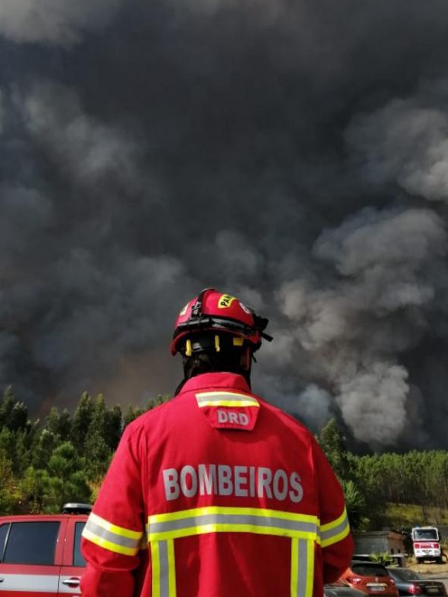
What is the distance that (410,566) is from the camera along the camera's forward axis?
57895 mm

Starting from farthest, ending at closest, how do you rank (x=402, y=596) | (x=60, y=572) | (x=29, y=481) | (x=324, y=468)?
1. (x=29, y=481)
2. (x=402, y=596)
3. (x=60, y=572)
4. (x=324, y=468)

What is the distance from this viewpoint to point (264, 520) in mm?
2417

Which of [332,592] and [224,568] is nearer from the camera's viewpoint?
[224,568]

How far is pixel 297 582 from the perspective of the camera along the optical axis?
246 cm

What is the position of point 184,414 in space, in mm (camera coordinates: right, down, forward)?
(-143, 420, 2490)

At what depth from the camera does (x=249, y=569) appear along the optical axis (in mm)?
2342

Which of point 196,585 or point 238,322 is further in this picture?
point 238,322

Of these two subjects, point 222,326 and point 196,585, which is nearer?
point 196,585

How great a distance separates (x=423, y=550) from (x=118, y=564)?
6478 cm

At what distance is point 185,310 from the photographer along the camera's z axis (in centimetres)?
293

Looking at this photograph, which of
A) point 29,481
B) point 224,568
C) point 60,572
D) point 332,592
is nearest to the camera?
point 224,568

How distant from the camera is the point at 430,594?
67.2 feet

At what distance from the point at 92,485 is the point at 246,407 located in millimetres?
32280

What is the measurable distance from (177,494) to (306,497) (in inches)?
20.0

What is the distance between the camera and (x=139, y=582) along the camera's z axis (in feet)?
7.73

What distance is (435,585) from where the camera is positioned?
2075 cm

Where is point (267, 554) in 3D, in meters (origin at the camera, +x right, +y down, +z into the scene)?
(0.15, 0.87, 2.39)

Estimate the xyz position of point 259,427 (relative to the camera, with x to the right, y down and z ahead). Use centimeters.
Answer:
(13, 48, 258)

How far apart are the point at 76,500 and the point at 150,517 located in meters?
27.3

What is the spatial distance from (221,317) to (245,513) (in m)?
0.80

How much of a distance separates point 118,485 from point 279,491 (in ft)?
1.88

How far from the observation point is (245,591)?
7.58ft
